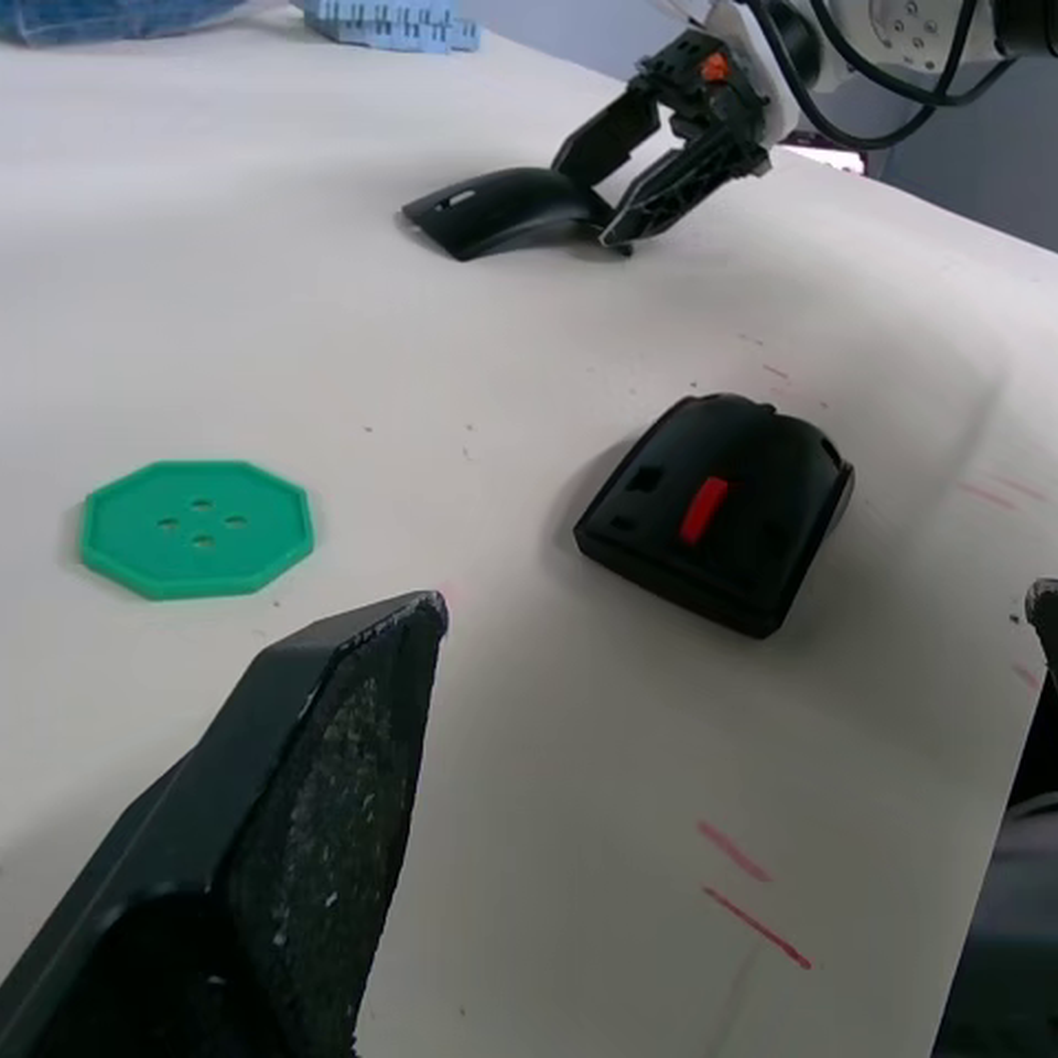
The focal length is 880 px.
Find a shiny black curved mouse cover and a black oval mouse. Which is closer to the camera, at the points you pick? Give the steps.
Shiny black curved mouse cover: at (512, 208), depth ≈ 38.8 cm
Black oval mouse: at (713, 516), depth ≈ 22.3 cm
Depths: 22.3 < 38.8
Closer to the camera: black oval mouse
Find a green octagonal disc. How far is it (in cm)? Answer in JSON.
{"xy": [175, 530], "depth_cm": 18.9}
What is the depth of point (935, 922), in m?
0.16
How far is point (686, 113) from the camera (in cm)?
41.5
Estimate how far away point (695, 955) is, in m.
0.15
